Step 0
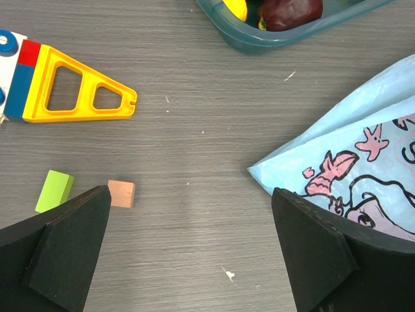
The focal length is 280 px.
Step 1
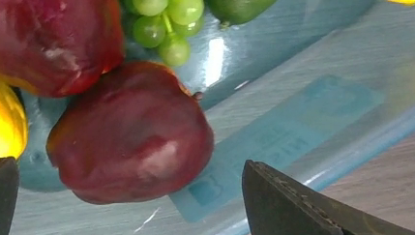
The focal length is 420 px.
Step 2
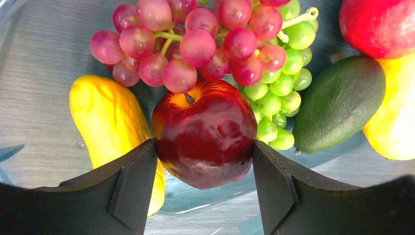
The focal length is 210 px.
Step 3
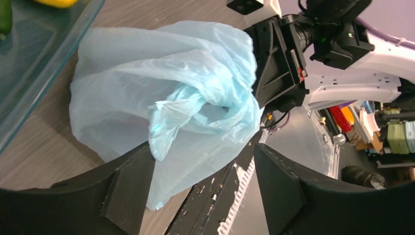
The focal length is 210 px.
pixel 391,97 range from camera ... 46.1 cm
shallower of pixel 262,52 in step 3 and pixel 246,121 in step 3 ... pixel 246,121 in step 3
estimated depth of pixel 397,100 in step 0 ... 39.5 cm
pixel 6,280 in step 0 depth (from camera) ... 6.5 cm
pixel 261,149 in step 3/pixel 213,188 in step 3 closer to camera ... pixel 261,149 in step 3
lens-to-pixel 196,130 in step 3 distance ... 20.9 cm
